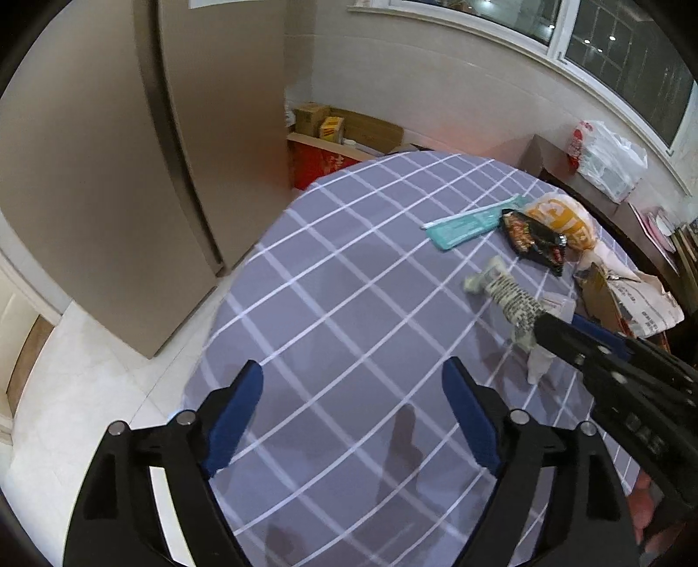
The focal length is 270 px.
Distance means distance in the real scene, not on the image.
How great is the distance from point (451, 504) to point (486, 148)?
3.777 feet

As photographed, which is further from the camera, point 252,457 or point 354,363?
point 354,363

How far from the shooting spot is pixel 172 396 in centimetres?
70.9

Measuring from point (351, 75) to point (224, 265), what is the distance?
0.983 m

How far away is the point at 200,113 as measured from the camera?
1.615 feet

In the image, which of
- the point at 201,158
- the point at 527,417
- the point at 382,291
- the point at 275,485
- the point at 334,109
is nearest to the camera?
the point at 527,417

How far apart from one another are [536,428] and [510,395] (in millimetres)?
93

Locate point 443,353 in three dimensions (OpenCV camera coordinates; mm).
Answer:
(56, 37, 153)

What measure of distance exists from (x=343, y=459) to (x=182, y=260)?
820mm

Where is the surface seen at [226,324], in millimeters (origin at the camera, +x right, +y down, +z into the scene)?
(-75, 19, 149)

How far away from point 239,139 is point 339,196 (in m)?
0.689

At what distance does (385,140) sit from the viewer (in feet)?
3.498

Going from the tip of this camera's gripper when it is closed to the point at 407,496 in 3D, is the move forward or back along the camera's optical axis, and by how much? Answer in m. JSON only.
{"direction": "back", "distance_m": 0.024}

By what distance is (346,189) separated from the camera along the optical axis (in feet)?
0.738

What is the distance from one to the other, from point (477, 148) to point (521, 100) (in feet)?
0.979

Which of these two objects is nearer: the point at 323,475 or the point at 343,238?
the point at 323,475

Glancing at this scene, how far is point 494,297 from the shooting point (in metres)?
0.155

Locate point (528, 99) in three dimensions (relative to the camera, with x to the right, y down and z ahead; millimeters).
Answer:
(645, -702, 624)

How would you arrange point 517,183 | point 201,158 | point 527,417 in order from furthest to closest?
point 201,158
point 517,183
point 527,417

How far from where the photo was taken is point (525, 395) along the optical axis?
0.140m

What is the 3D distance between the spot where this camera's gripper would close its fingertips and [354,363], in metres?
0.015

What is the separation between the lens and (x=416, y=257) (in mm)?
191

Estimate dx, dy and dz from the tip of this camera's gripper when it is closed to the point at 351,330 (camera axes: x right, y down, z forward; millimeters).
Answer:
(1, -12, 25)

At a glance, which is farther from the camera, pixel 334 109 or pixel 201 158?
pixel 334 109

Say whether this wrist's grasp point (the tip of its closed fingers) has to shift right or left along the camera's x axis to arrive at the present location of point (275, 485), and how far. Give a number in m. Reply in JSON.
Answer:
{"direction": "left", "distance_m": 0.038}

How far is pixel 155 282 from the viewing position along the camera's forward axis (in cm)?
64.4

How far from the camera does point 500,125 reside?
76.8 centimetres
